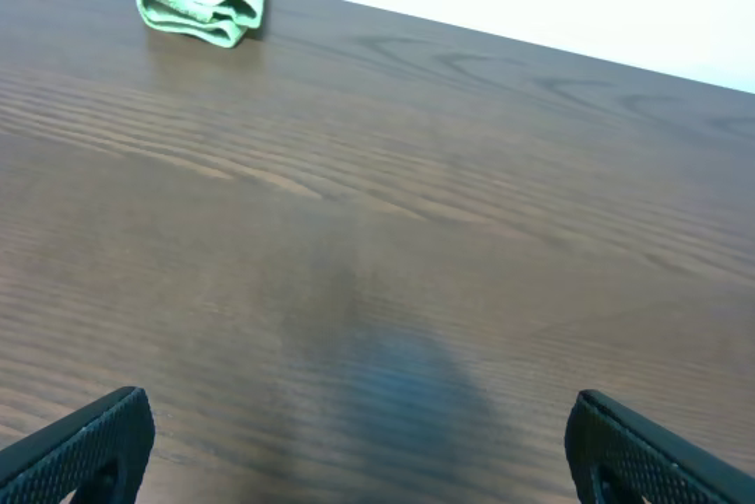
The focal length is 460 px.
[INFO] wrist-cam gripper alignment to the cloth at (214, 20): left 5.2 in, up 3.2 in
